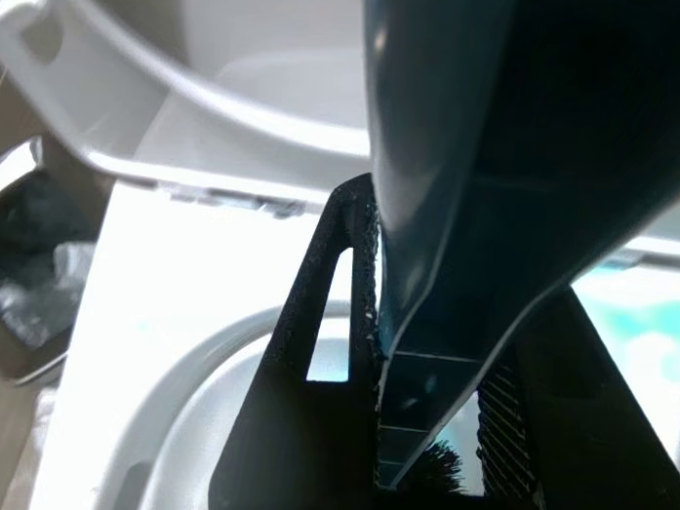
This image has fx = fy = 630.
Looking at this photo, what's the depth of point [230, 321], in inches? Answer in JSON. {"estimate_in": 18}
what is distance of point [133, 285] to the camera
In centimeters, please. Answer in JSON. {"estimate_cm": 47}
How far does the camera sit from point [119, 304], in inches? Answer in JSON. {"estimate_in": 18}
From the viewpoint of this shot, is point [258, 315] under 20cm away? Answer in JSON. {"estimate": false}
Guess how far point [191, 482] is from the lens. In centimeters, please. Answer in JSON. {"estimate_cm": 49}
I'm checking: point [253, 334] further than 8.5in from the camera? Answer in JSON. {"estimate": true}
